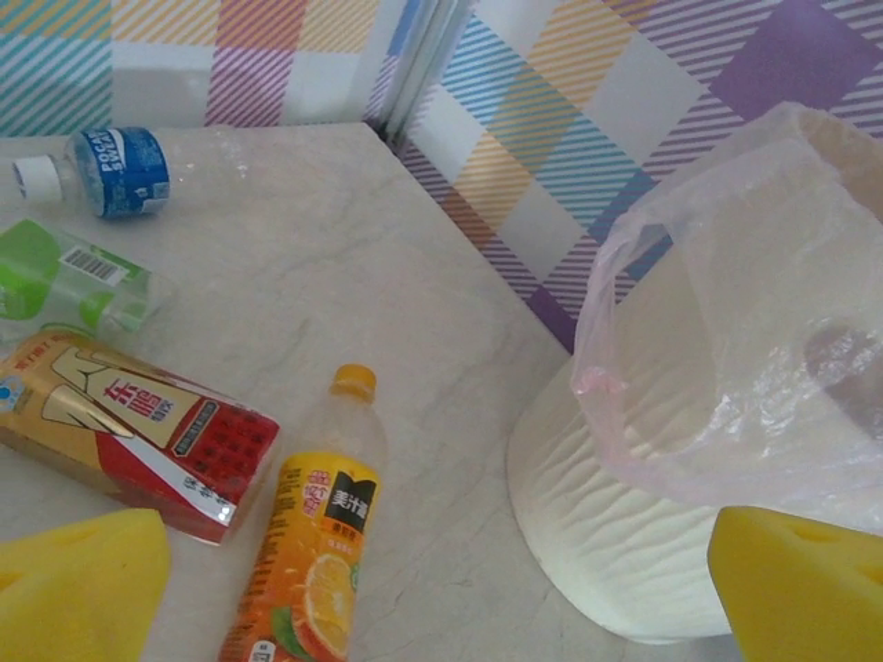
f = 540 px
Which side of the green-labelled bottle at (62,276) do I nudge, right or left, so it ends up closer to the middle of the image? Left
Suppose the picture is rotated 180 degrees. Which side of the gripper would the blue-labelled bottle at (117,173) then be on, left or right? Right
